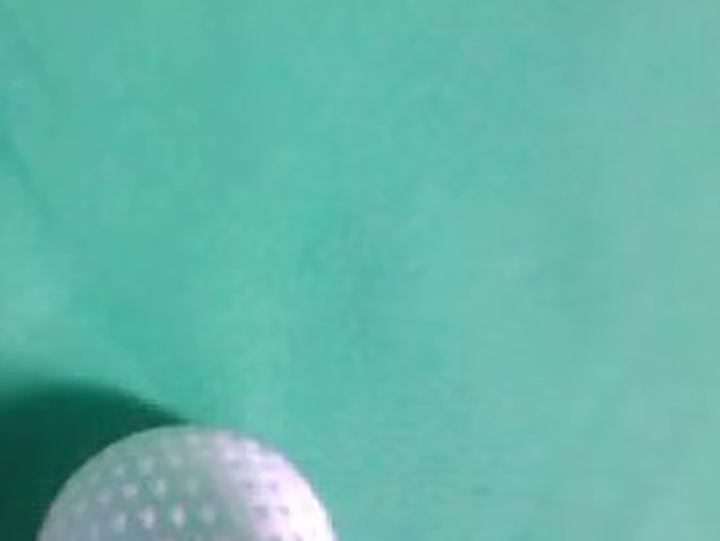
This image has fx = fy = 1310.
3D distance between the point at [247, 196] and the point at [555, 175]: 2.1 inches
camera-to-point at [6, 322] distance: 8.8 inches
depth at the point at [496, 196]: 9.0 inches
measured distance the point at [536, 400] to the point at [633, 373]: 0.7 inches
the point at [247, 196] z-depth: 8.9 inches
